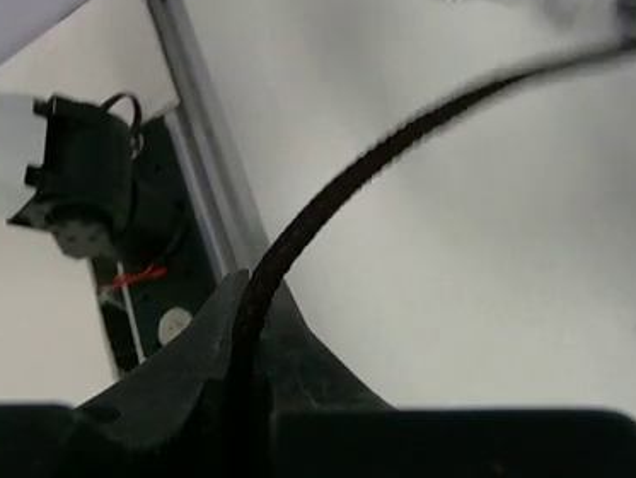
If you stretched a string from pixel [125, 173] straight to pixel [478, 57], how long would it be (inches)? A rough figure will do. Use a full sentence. The real-world distance between pixel [125, 173] and pixel [478, 57] is approximately 10 inches.
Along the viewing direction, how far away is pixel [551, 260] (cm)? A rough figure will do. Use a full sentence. The distance from the camera to pixel [551, 260] is 40 centimeters.
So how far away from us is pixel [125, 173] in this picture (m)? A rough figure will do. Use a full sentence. The distance between the lens and pixel [125, 173] is 0.43 meters.
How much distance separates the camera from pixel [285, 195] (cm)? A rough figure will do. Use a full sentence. The depth of pixel [285, 195] is 49 centimeters.
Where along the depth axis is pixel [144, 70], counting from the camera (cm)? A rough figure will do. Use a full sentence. From the lens, pixel [144, 70] is about 59 centimeters away.
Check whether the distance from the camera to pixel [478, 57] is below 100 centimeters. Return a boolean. true
